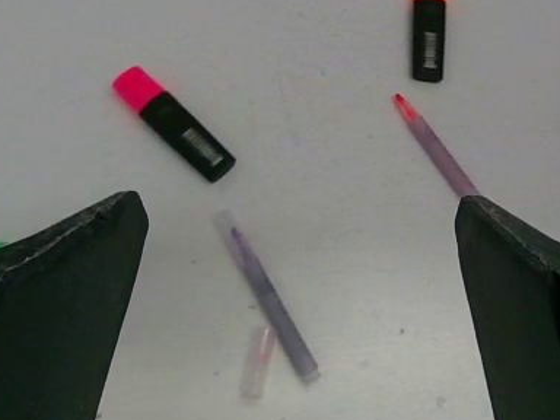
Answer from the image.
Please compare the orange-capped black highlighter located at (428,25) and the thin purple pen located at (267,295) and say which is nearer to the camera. The thin purple pen
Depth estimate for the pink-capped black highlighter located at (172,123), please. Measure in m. 0.396 m
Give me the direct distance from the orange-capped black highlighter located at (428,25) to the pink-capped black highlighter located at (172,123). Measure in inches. 8.3 in
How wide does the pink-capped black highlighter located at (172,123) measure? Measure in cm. 2.6 cm
